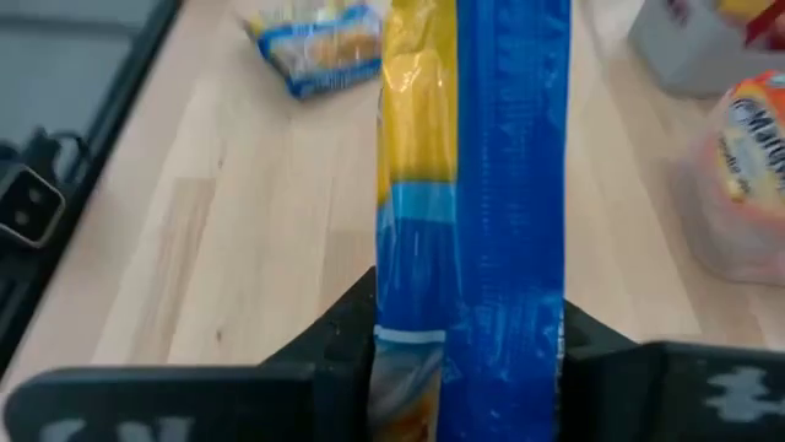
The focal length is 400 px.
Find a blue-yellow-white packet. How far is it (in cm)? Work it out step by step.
Pixel: (475, 54)
Opposite edges: (378, 217), (563, 223)
Size in the image = √((563 − 378)² + (223 − 217)²) = 185 px
Actual size ≈ 3.0 cm
Distance = focal length × actual size / size in the image = 400 × 3.0 / 185 = 6.5 cm
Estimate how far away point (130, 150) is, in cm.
33.4
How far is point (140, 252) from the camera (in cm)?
28.4
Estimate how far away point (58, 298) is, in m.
0.260
